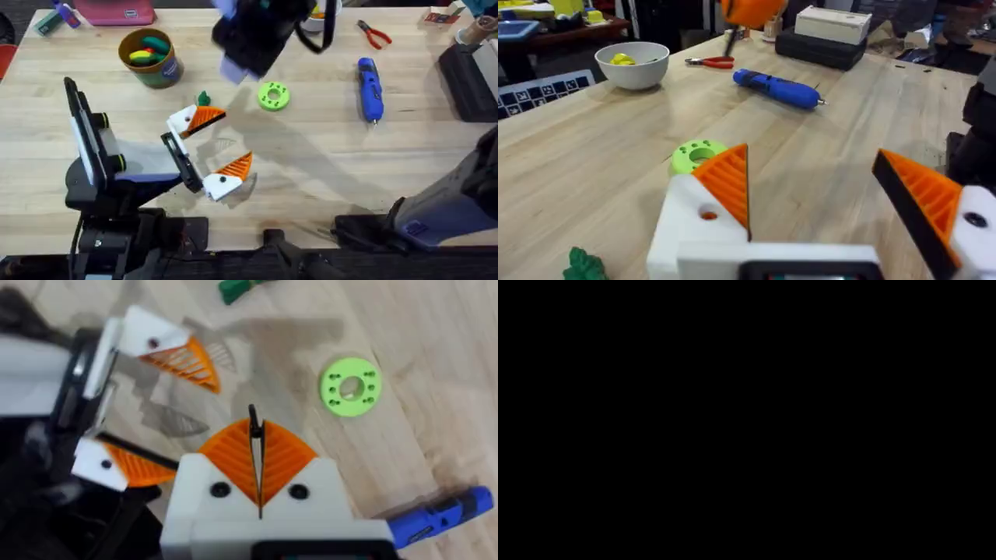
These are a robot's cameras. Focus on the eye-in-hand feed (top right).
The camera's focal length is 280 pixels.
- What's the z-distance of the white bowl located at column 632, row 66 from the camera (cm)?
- 55.0 centimetres
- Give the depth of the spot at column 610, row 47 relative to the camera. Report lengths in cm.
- 63.3 centimetres
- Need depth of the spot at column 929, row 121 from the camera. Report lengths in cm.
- 56.7 centimetres
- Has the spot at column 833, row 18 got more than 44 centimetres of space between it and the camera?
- yes
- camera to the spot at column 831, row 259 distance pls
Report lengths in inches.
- 3.9 inches
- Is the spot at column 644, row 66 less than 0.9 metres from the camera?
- yes
